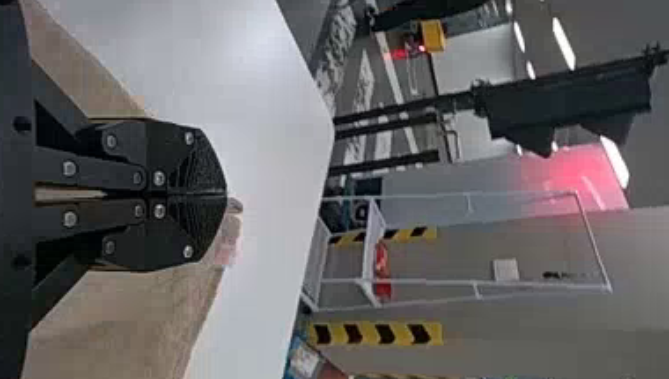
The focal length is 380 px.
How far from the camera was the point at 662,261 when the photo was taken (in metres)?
1.759

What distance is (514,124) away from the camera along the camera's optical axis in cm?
197.4

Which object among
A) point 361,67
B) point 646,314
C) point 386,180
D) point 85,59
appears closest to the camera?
point 85,59

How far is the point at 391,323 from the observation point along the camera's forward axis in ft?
6.850

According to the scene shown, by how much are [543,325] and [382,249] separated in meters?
0.882

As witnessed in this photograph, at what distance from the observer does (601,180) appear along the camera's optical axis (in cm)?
222.5

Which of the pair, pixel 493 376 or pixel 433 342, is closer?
pixel 433 342

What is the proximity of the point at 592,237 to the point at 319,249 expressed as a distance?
151.5cm

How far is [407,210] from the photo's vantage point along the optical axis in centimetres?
255.9

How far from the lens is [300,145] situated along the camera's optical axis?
65.0 cm

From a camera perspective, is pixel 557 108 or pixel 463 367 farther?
pixel 463 367

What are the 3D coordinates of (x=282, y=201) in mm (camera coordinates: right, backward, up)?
(-76, -568, -18)

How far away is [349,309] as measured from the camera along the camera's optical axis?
2.205 metres

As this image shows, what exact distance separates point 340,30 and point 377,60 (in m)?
1.281

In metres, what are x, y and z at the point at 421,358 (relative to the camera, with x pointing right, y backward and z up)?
(0.517, -2.221, -1.000)

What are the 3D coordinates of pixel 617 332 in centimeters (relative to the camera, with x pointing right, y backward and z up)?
(129.7, -166.7, -65.5)

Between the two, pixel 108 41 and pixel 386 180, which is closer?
pixel 108 41

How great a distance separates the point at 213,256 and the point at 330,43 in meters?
3.190

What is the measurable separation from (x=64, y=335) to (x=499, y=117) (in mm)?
2095

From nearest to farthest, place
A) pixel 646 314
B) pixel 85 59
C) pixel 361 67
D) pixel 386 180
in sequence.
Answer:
pixel 85 59
pixel 646 314
pixel 386 180
pixel 361 67

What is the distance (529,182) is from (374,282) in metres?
1.220

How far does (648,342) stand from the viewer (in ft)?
5.553

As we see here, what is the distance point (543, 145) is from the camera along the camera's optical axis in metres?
2.055
